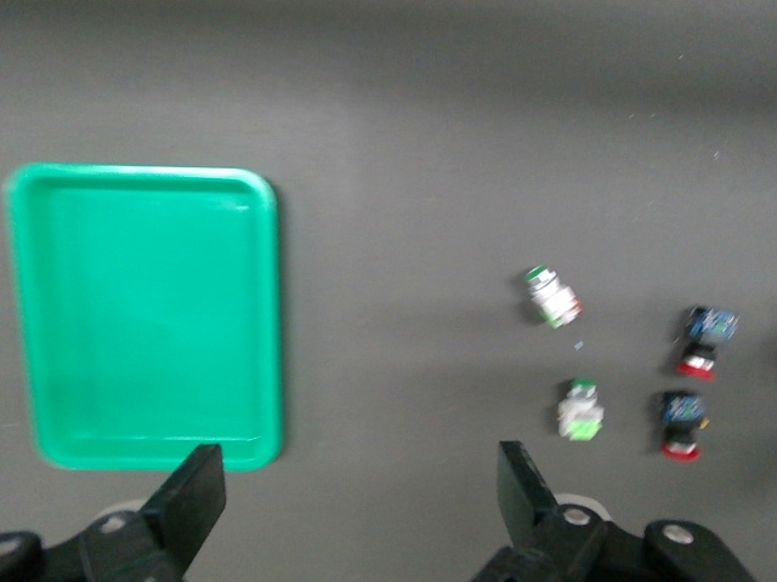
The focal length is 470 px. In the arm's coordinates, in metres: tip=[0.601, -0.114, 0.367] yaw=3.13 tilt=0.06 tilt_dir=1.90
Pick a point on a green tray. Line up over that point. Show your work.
Green tray: at (147, 266)
Spot straight below the gripper: (376, 304)
Error right in the image ≈ -0.251 m
Error up in the image ≈ 0.048 m
Image right, in the arm's axes = (cos(yaw), sin(yaw)) = (cos(3.13), sin(3.13)) = (-1.000, 0.012)
Image up, in the arm's axes = (-sin(yaw), cos(yaw)) = (-0.012, -1.000)
Move = error right · image right + error up · image up = -0.251 · (-1.000, 0.012) + 0.048 · (-0.012, -1.000) = (0.250, -0.051) m
Target = tip + move = (0.601, -0.114) + (0.250, -0.051) = (0.851, -0.165) m
Distance to move = √(0.250² + (-0.051)²) = 0.255 m
Lined up already (within 0.02 m)? 0.255 ≥ 0.02, so no
